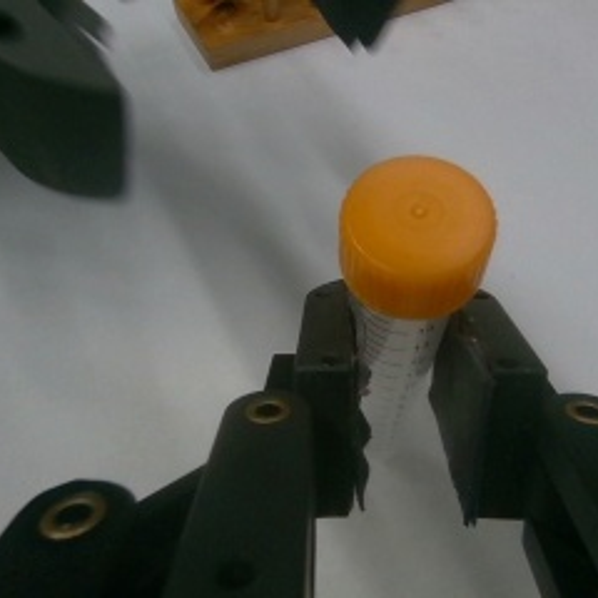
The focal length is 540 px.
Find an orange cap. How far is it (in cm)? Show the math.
Pixel: (419, 223)
Opposite edges: (417, 158), (417, 317)
Size in pixels = 317 - 158 = 159 px
True size ≈ 1.8 cm
Depth = focal length * true size / size in pixels = 540 * 1.8 / 159 = 6.1 cm
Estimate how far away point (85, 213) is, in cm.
25.7
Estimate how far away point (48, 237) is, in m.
0.249
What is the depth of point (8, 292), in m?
0.232
